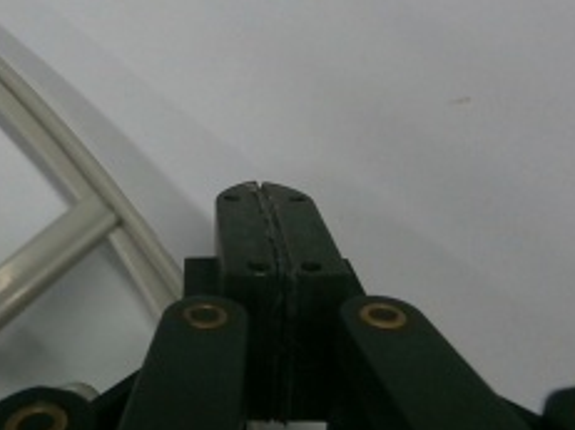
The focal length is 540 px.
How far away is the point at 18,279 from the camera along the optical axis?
0.381 ft

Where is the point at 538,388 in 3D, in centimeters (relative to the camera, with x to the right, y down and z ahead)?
(5.3, 3.7, 12.6)

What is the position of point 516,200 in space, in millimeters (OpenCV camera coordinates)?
(55, -4, 140)

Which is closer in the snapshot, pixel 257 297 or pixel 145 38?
pixel 257 297

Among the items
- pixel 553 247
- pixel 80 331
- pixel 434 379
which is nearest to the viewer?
pixel 434 379

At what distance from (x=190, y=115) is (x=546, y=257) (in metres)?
0.092

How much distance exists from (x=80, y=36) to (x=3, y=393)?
0.317 feet

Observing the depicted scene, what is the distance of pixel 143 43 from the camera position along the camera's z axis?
14.3 cm

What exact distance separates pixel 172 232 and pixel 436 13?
0.097 meters

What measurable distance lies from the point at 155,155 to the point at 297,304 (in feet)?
0.225

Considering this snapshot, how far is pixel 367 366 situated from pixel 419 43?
111 millimetres

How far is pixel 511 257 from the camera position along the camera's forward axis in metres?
0.135

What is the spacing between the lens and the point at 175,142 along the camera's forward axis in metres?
0.134

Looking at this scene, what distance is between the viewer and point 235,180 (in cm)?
13.3

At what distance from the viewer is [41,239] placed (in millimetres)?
120

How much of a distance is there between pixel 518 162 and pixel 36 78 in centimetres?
12.7

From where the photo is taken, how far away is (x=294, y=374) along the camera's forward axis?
82 mm

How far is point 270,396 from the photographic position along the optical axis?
82mm

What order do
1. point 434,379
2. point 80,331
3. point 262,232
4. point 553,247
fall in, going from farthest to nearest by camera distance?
point 553,247, point 80,331, point 262,232, point 434,379

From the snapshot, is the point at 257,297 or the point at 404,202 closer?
the point at 257,297

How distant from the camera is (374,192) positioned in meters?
0.137

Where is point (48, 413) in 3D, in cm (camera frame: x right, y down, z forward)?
(-2.7, 2.2, 5.8)

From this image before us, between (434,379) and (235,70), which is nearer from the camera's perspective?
(434,379)
